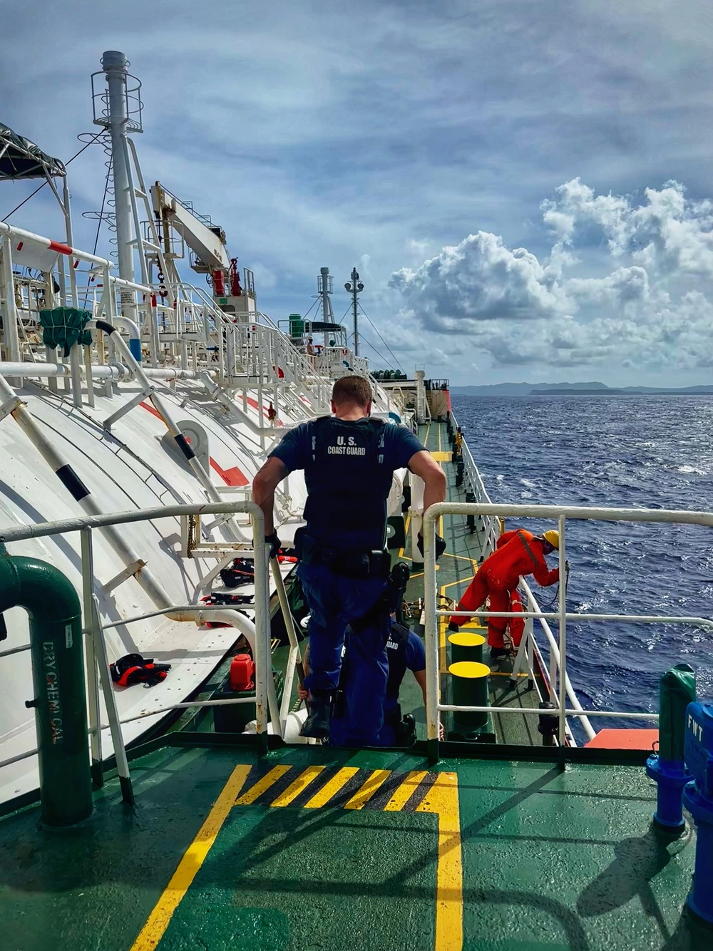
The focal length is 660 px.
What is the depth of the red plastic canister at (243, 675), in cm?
541.8
